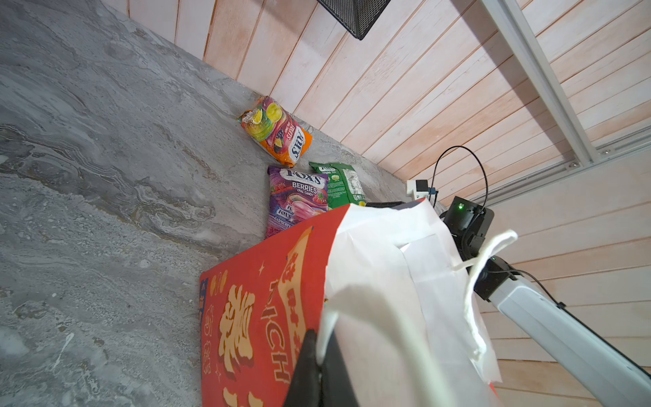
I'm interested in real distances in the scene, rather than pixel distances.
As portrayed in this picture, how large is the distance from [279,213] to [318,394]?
0.34 meters

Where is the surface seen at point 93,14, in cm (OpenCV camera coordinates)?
(-36.0, -29.2, 36.4)

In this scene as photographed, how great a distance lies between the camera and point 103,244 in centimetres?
27.1

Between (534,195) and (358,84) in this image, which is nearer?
(358,84)

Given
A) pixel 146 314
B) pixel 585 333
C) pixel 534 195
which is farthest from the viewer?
pixel 534 195

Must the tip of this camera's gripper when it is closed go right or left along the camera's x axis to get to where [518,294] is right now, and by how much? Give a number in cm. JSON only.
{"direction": "right", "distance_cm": 30.9}

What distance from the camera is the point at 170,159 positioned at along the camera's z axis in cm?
35.0

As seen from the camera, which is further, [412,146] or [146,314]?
[412,146]

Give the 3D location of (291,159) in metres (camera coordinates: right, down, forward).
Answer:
(-0.057, -0.093, 0.452)

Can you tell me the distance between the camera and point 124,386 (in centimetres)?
24.0

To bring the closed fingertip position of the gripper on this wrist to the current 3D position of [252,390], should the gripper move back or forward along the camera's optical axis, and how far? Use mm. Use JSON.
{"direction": "forward", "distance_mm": 50}

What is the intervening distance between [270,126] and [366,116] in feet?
0.83

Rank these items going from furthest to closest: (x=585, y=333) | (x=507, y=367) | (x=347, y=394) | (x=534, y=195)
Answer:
(x=534, y=195)
(x=507, y=367)
(x=585, y=333)
(x=347, y=394)

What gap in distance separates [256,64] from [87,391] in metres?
0.51

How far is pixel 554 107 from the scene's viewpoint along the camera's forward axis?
0.47 meters

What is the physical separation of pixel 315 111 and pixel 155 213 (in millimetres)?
389

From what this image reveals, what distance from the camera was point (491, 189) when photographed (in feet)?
2.57

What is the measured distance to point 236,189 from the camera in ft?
1.30

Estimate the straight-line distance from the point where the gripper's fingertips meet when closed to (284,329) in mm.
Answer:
28

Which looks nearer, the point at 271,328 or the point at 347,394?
the point at 347,394

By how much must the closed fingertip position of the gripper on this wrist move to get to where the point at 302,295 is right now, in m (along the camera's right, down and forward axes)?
(-0.007, -0.014, 0.012)

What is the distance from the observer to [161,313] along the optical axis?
27.8 centimetres

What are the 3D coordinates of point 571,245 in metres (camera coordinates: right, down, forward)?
(0.683, 0.090, 0.618)

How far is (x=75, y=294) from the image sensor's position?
0.24 meters

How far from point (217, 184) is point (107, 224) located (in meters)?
0.14

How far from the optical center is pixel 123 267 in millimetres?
274

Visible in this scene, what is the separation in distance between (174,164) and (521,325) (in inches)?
22.75
